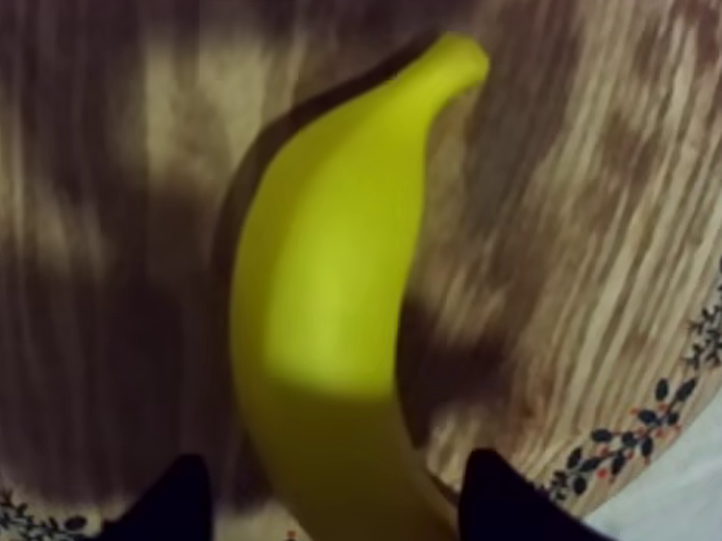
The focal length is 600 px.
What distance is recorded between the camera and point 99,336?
14.1 cm

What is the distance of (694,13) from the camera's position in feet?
0.46

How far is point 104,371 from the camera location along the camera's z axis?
0.479ft

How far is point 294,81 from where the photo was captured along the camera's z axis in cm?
12.7

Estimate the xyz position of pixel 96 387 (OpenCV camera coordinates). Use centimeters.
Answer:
(-7.1, 3.1, 14.8)

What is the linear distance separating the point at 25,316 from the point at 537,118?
0.14 metres

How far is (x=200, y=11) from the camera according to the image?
0.12 metres

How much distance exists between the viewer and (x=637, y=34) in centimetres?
14.0

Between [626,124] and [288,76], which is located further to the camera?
[626,124]

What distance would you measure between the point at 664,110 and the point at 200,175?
0.13 metres

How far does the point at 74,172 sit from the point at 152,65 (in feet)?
0.10

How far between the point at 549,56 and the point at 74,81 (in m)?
0.11

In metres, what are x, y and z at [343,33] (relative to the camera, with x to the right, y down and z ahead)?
(-0.003, -0.052, 0.124)

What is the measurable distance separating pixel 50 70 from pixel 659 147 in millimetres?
161

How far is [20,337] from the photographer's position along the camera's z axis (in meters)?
0.14

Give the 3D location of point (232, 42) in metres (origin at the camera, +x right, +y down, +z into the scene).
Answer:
(-0.027, -0.049, 0.120)

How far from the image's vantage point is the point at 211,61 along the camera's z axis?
120 mm

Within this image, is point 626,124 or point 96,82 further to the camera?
point 626,124

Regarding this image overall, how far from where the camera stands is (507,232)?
15.6 centimetres
